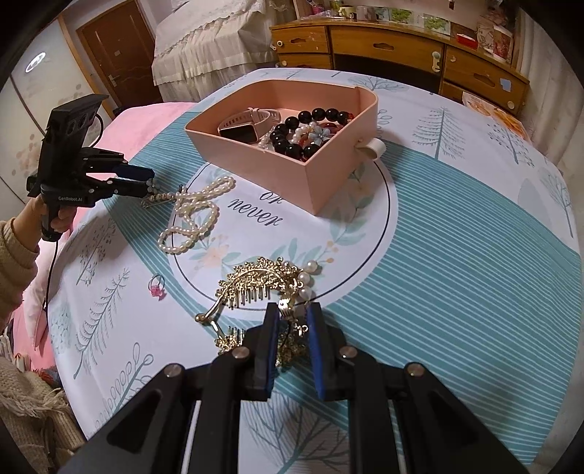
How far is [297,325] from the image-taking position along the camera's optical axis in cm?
12.5

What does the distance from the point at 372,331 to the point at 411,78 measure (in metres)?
1.000

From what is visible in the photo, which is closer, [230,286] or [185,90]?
[230,286]

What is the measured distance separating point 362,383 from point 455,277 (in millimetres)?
107

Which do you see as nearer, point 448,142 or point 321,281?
point 321,281

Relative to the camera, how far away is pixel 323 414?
10.0 centimetres

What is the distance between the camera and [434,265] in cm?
12.7

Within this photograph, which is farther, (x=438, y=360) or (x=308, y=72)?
(x=308, y=72)

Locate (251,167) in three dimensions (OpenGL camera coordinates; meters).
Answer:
(-0.033, 0.067, -0.169)

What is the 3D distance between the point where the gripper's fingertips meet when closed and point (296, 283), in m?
0.018

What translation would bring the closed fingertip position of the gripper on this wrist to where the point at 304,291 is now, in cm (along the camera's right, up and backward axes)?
(0.6, 1.1, -0.7)

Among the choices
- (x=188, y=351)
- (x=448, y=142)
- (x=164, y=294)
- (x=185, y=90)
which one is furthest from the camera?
(x=185, y=90)

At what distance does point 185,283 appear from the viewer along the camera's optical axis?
15.6 centimetres

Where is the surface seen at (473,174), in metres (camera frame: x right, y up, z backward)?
(0.177, 0.075, -0.155)

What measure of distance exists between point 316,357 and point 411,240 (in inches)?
4.14

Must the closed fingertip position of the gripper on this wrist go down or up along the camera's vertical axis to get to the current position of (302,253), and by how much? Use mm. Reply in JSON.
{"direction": "up", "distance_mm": 35}

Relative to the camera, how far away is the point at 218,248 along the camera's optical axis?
165 mm

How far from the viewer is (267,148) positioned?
20.3 centimetres

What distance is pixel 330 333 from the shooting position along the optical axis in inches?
3.67

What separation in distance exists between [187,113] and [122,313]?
372 millimetres

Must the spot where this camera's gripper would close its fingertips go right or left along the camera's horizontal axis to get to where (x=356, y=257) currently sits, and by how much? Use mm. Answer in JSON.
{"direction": "right", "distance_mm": 40}

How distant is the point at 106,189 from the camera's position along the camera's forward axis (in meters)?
0.170

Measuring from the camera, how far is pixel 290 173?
0.451 ft

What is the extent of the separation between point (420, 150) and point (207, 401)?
0.799ft

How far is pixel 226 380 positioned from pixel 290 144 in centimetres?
17.0

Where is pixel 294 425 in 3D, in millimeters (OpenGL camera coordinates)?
(1, -100, -99)

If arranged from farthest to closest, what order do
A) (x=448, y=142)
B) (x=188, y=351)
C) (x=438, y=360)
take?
(x=448, y=142)
(x=188, y=351)
(x=438, y=360)
